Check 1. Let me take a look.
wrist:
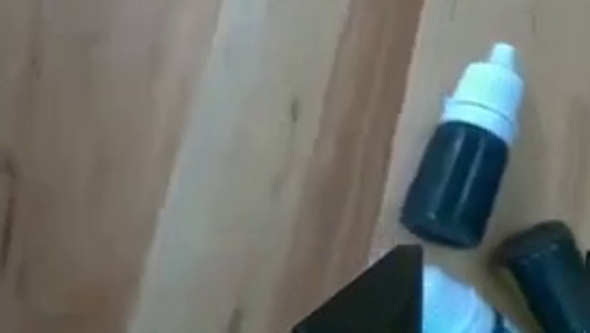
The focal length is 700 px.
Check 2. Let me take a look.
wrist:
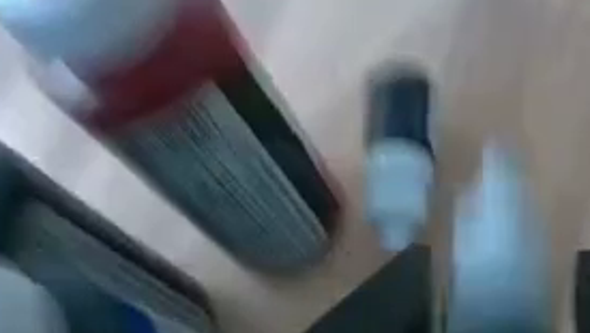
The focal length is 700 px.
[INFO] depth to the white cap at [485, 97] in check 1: 0.152 m
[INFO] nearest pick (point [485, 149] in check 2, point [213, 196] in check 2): point [213, 196] in check 2
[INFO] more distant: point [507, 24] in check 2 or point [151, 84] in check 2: point [507, 24] in check 2
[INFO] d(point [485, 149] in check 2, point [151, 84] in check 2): 0.096 m
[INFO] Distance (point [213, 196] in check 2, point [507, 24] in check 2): 0.105 m
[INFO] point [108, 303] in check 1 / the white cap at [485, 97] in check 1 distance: 0.087 m
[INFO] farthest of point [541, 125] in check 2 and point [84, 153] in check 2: point [84, 153] in check 2
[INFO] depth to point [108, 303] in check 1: 0.136 m
